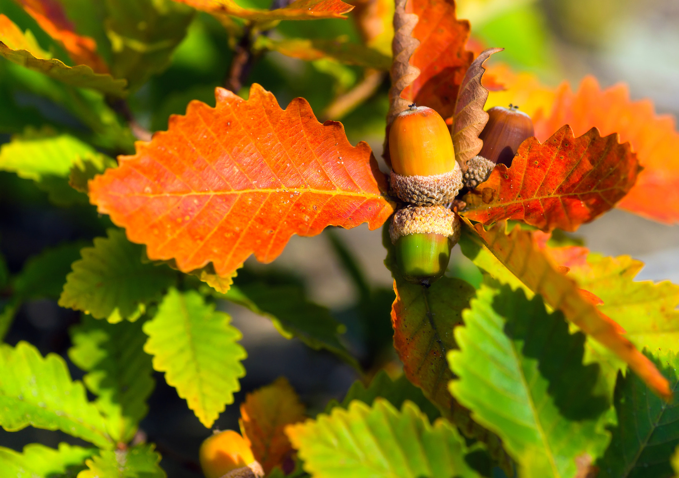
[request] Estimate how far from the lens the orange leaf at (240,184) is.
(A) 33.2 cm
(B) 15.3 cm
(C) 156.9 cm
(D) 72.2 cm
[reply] B
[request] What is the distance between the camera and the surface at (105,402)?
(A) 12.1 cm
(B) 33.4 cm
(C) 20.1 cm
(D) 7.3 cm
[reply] C
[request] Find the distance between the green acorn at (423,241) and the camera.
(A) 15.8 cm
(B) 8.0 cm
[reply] A
